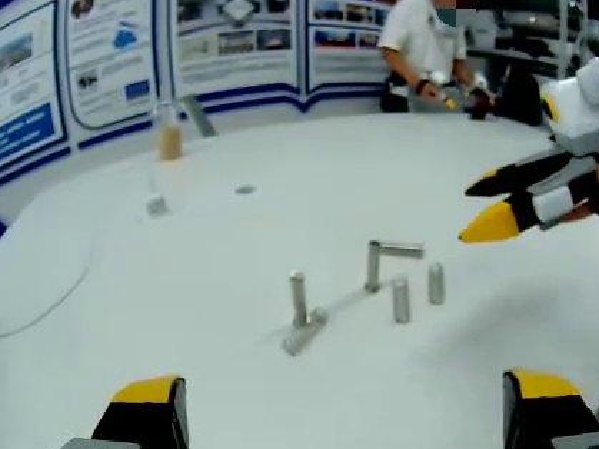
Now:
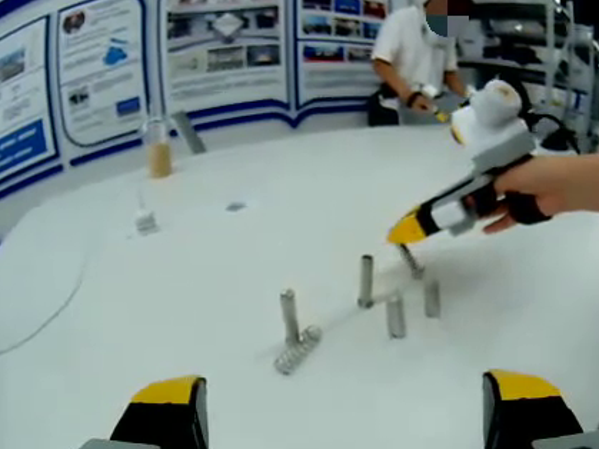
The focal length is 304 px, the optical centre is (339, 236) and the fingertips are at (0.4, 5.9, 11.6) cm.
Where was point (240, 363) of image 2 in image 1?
[246, 346]
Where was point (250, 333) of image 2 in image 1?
[258, 315]
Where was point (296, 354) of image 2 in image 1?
[303, 336]
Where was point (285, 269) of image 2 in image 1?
[293, 252]
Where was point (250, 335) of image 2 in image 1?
[258, 317]
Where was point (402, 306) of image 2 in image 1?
[407, 291]
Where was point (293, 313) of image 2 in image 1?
[302, 296]
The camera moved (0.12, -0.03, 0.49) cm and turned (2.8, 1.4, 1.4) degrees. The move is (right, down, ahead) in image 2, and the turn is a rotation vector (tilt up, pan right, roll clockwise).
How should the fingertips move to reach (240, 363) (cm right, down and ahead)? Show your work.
Same point in image 1: (246, 346)
Lens distortion: too large to triangulate
Depth ≈ 24.1 cm
Right of the camera ≈ -8.6 cm
Down from the camera ≈ 11.2 cm
Offset = (right, down, depth) - fingertips = (-8.6, 11.2, 24.1) - (0.4, 5.9, 11.6) = (-9.0, 5.3, 12.5) cm
Between the fingers? no
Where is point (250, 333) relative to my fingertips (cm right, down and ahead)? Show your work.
Same point in image 1: (258, 315)
Lens distortion: small
Without the rotation = (258, 315) rotated by (-2.8, -1.4, -1.4) degrees = (251, 334)
Parallax in x = 251 - 250 = 1 px, too small to triangulate
Depth ≈ 27.4 cm
Right of the camera ≈ -8.5 cm
Down from the camera ≈ 9.4 cm
Offset = (right, down, depth) - fingertips = (-8.5, 9.4, 27.4) - (0.4, 5.9, 11.6) = (-8.9, 3.5, 15.8) cm
Between the fingers? no
